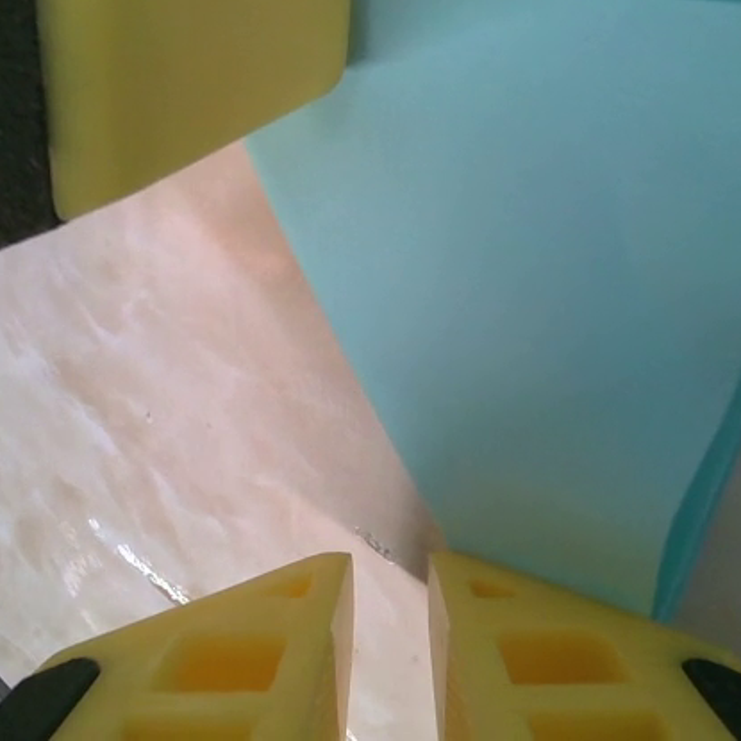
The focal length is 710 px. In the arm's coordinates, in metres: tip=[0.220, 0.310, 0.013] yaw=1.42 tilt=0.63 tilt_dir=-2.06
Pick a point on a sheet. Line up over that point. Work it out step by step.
Sheet: pixel (586, 241)
Spot straight below the gripper: (417, 565)
Gap right in the image ≈ 0.022 m
Gap up in the image ≈ 0.047 m
Image right, in the arm's axes = (cos(yaw), sin(yaw)) = (cos(1.42), sin(1.42)) = (0.150, 0.989)
Image up, in the arm's axes = (-sin(yaw), cos(yaw)) = (-0.989, 0.150)
Move = gap right × image right + gap up × image up = 0.022 × (0.150, 0.989) + 0.047 × (-0.989, 0.150) = (-0.043, 0.029) m
New position = tip + move = (0.220, 0.310) + (-0.043, 0.029) = (0.177, 0.339) m
Distance to move = √((-0.043)² + 0.029²) = 0.052 m
Lined up before the move (within 0.02 m)? 0.052 ≥ 0.02, so no
